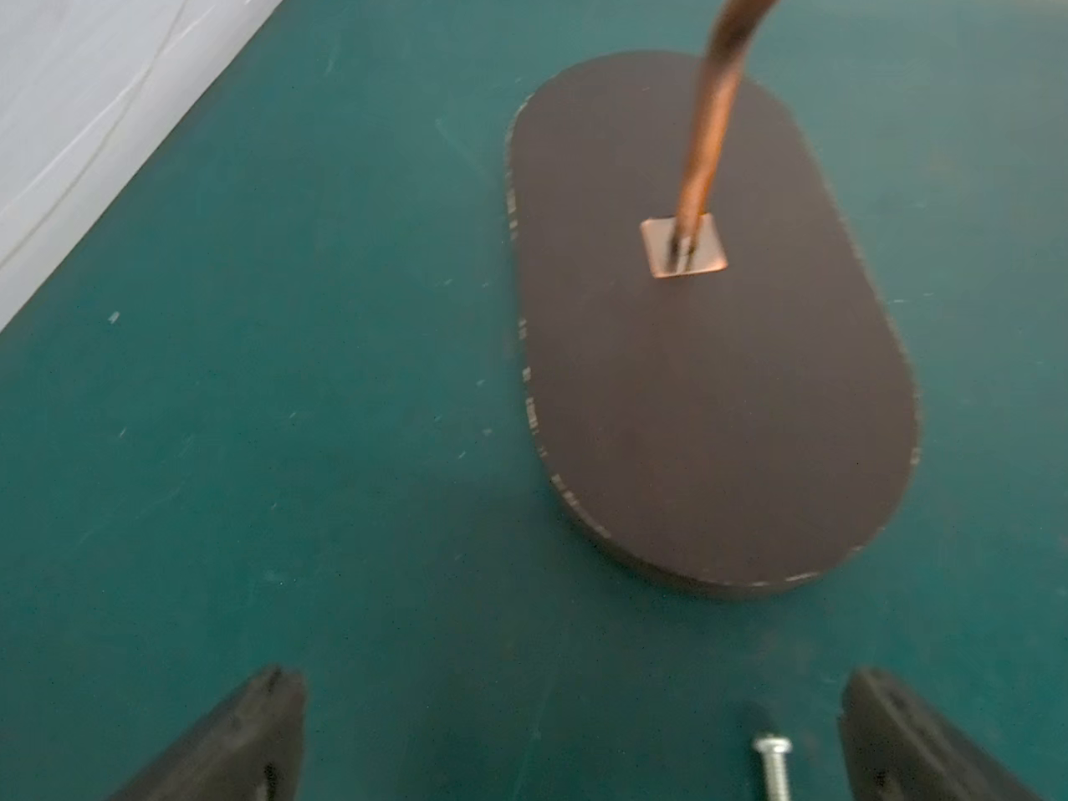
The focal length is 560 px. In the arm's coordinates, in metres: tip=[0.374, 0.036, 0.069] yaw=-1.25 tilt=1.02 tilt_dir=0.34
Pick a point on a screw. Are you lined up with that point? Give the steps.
Screw: at (774, 746)
Going straight down, the gripper lands at: (581, 720)
Offset right in the image ≈ 0.048 m
Offset up in the image ≈ -0.005 m
Image right, in the arm's axes = (cos(yaw), sin(yaw)) = (cos(-1.25), sin(-1.25)) = (0.315, -0.949)
Image up, in the arm's axes = (-sin(yaw), cos(yaw)) = (0.949, 0.315)
Move = offset right * image right + offset up * image up = 0.048 * (0.315, -0.949) + (-0.005) * (0.949, 0.315) = (0.010, -0.047) m
Goal = tip + move = (0.374, 0.036) + (0.010, -0.047) = (0.384, -0.011) m
Distance to move = sqrt(0.010^2 + (-0.047)^2) = 0.048 m
Lined up (within 0.02 m)? 0.048 >= 0.02, so no
